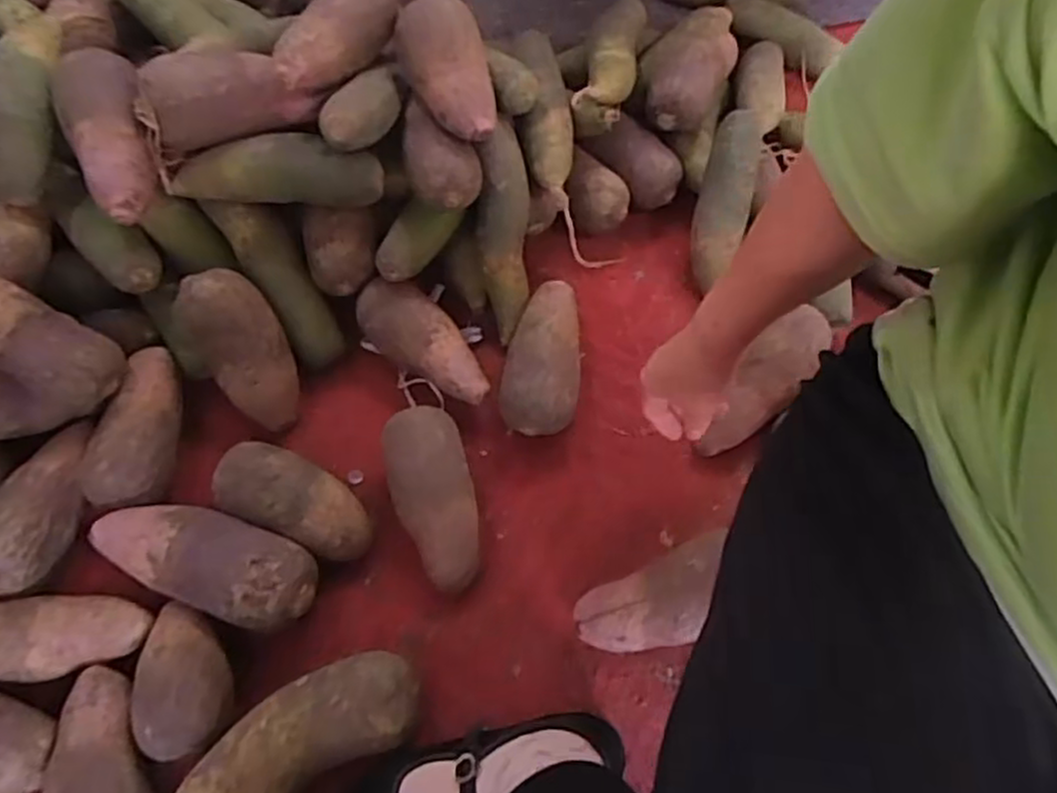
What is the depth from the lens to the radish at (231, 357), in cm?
67.3
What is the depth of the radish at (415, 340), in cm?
70.5
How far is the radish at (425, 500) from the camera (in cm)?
64.7
